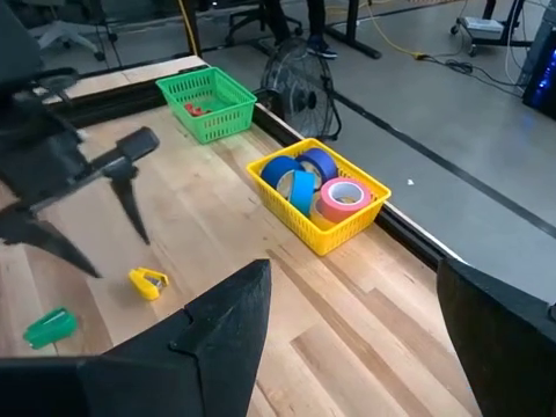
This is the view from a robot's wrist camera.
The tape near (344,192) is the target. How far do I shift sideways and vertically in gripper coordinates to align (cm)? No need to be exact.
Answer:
1 cm right / 9 cm down
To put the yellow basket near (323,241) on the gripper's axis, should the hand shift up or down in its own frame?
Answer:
Down
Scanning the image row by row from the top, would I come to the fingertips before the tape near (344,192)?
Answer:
No
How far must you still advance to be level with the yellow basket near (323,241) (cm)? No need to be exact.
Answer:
Around 28 cm
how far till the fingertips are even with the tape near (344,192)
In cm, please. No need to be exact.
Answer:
Around 34 cm
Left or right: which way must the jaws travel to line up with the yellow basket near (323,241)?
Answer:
Left
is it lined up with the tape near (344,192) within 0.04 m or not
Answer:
No
